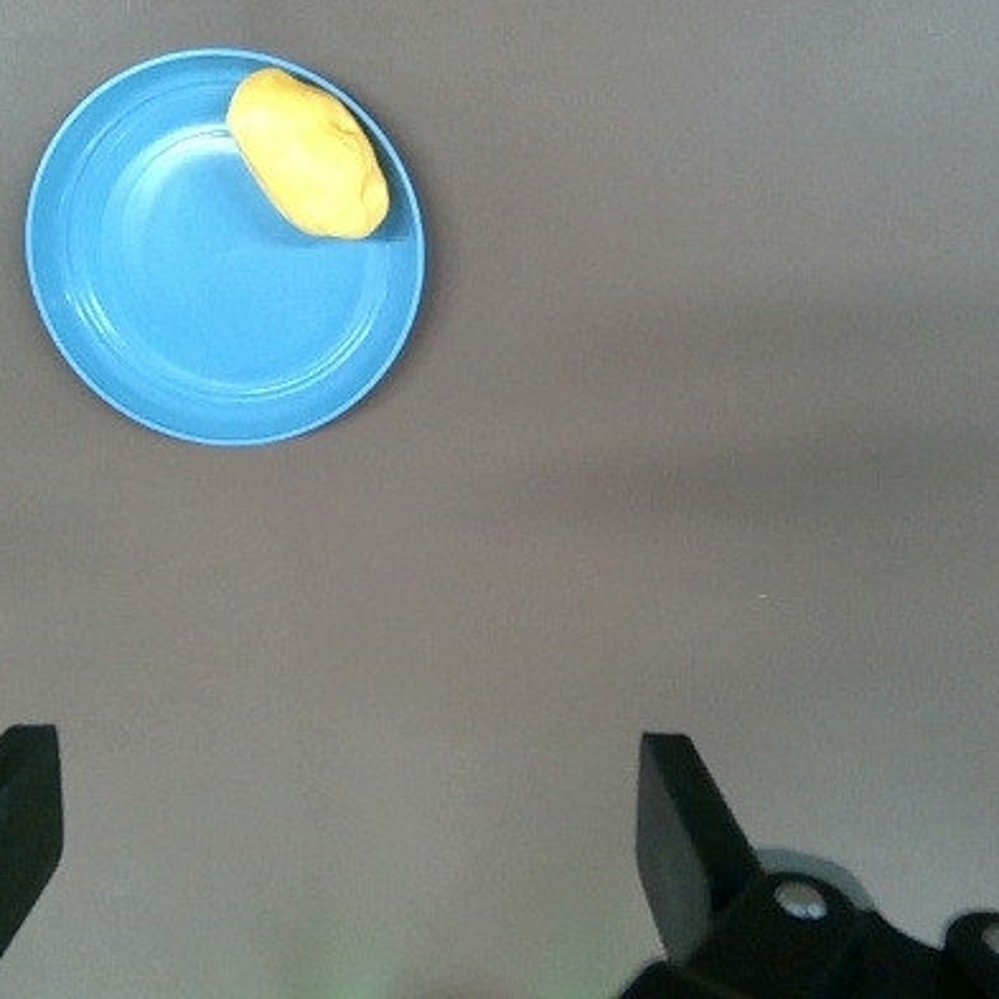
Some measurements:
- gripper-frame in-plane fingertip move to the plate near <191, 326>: Left by 11 cm, up by 5 cm
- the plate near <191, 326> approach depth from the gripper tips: 36 cm
